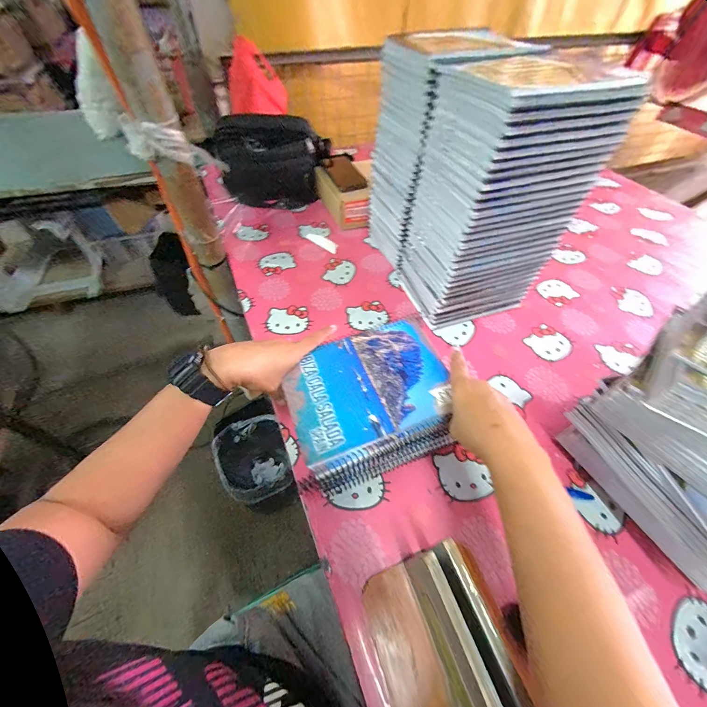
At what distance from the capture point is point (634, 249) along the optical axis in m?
0.741

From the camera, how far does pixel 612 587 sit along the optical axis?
0.637 ft

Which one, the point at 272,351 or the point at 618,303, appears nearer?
the point at 272,351

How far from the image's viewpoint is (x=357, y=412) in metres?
0.348

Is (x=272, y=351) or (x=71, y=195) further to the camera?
(x=71, y=195)

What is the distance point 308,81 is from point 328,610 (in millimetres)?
1377

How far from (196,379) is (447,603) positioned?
11.81 inches

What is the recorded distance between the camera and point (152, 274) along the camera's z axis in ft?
5.524

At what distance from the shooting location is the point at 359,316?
1.960ft

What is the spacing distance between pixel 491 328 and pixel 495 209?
23.0cm

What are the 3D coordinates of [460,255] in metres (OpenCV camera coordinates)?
(0.159, -0.146, 0.457)

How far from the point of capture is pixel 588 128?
14.38 inches

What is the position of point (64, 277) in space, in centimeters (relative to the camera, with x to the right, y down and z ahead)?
(-165.4, -43.7, 175.6)

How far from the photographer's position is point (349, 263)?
2.252 ft

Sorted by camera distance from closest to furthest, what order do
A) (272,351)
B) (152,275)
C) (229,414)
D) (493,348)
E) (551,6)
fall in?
(272,351)
(493,348)
(229,414)
(551,6)
(152,275)

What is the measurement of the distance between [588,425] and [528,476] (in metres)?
0.206

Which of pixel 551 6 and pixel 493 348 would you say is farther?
pixel 551 6

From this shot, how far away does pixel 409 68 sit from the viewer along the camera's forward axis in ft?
1.475

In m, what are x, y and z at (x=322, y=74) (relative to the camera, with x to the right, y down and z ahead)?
(-0.104, -0.932, 1.022)

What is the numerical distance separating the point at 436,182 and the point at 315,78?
889 millimetres

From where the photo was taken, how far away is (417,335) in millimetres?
418

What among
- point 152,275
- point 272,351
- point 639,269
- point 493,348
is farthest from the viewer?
point 152,275

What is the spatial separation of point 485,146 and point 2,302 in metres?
2.384
